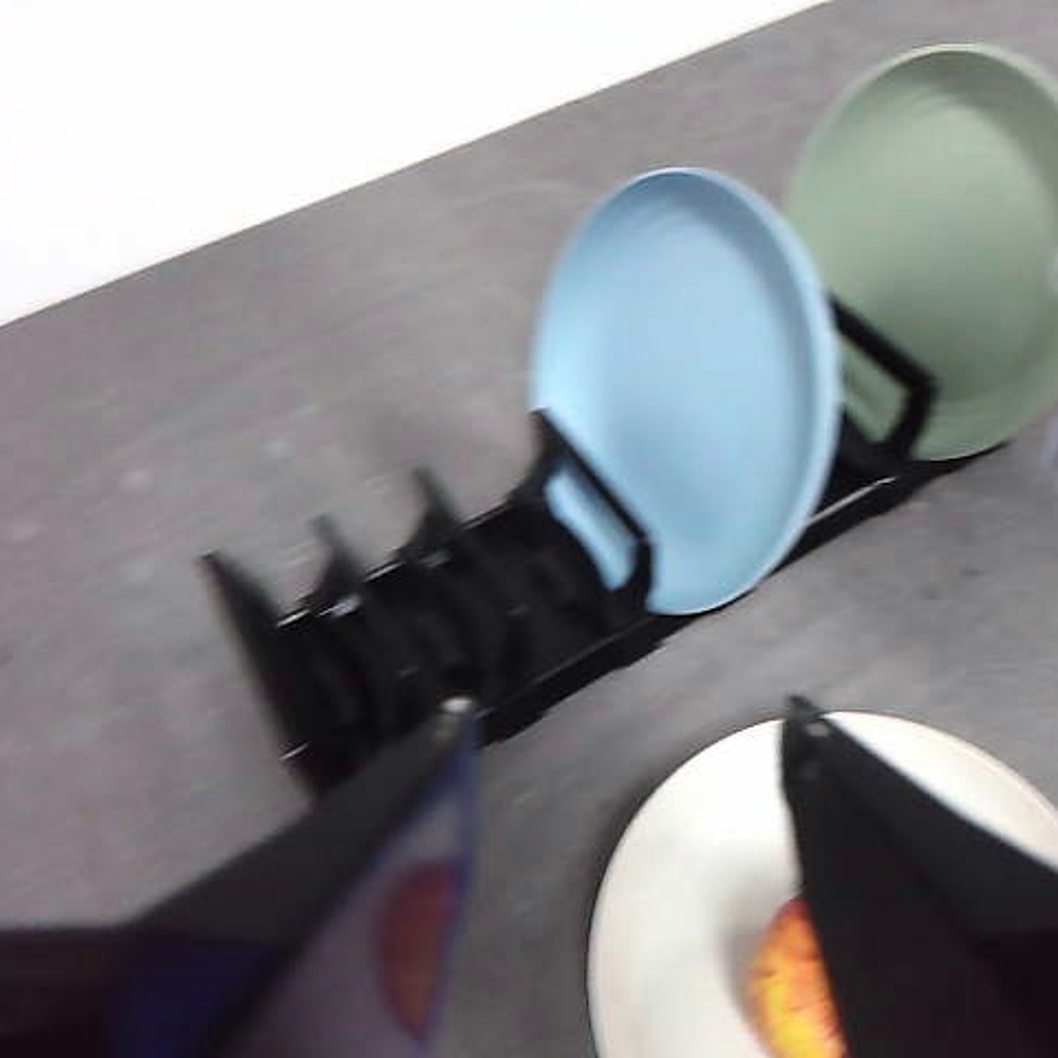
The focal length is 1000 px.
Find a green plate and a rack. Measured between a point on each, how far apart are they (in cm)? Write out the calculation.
Green plate: at (944, 221), depth ≈ 52.1 cm
Rack: at (395, 640), depth ≈ 48.7 cm
Difference across the image ≈ 35.0 cm
Depth difference = 52.1 - 48.7 = 3.4 cm
Straight-line distance = sqrt(difference across the image^2 + depth difference^2) = sqrt(35.0^2 + 3.4^2) = 35.2 cm
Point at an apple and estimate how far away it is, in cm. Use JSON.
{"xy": [787, 979], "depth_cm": 34.1}
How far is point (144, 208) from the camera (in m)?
0.71
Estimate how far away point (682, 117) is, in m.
0.81
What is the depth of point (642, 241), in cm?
48.7
